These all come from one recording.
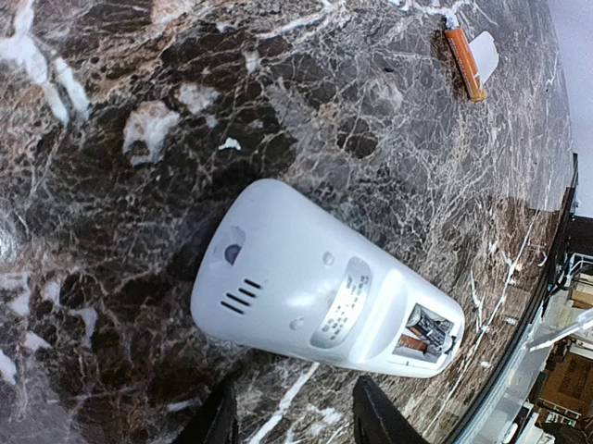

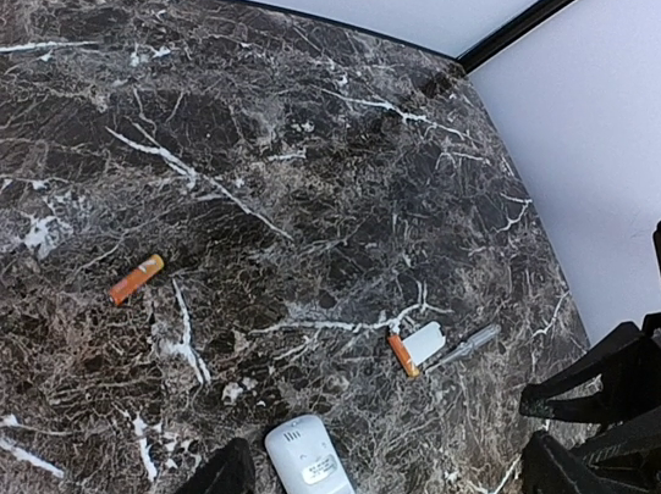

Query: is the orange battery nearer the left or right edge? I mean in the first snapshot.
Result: Right.
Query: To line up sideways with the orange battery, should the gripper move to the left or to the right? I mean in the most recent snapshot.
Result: Left.
